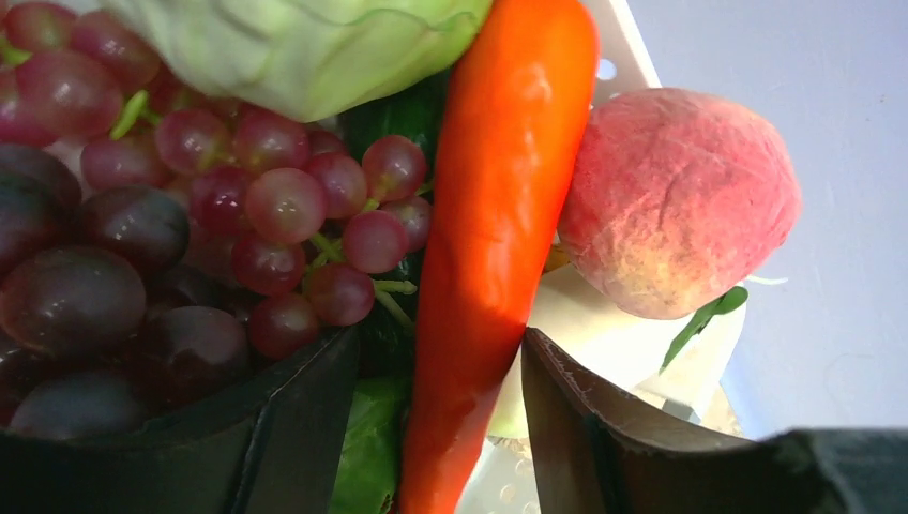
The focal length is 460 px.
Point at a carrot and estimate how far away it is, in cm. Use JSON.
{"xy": [525, 70], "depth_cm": 10.6}
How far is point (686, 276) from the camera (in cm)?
12.1
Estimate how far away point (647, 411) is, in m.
0.082
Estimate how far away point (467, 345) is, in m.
0.124
